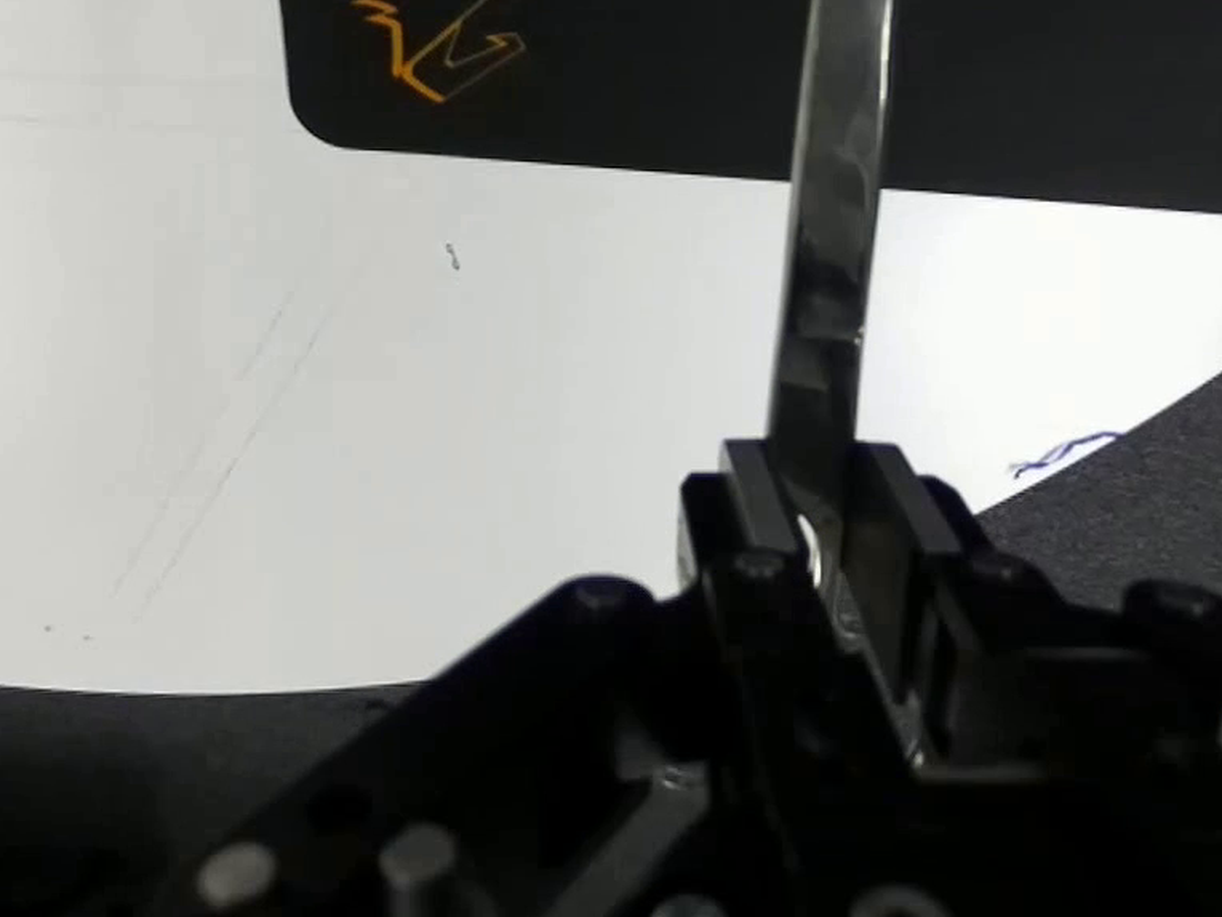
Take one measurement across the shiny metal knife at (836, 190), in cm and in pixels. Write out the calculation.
Actual span ≈ 1.2 cm
Edges: (792, 186), (878, 194)
Span in pixels = √((878 - 792)² + (194 - 186)²) = 86 px
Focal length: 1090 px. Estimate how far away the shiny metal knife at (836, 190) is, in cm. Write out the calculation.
Depth = focal length · actual span / span in pixels = 1090 · 1.2 / 86 = 15.2 cm
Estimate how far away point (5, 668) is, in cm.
62.3
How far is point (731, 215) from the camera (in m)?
0.407
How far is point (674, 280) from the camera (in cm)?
42.9
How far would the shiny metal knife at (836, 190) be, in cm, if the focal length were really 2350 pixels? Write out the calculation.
Depth = focal length · actual span / span in pixels = 2350 · 1.2 / 86 = 32.8 cm
